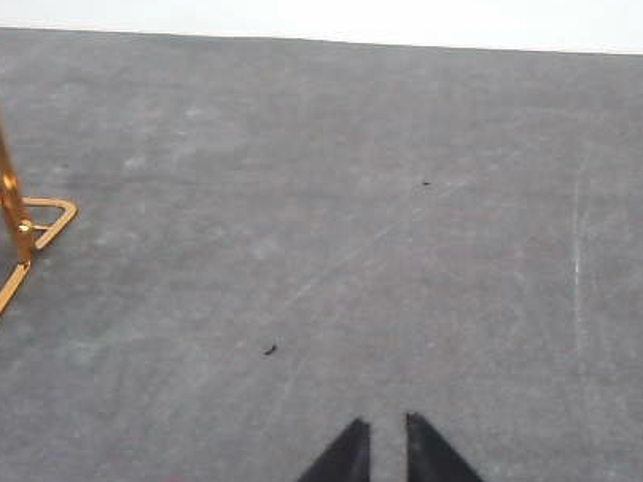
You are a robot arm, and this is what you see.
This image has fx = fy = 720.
Q1. Compute the depth of the point at (376, 275) in camera coordinates. Answer in cm. Roughly is fine. Write numbers in words.
A1. Thirty-six centimetres.

Q2. The point at (174, 143) vs the point at (363, 446): is the first one farther from the camera?
A2. Yes.

Q3. how far away is the point at (187, 261) from the camera in this shot
Answer in cm. Roughly is fine. Write numbers in words.
A3. Thirty-eight centimetres.

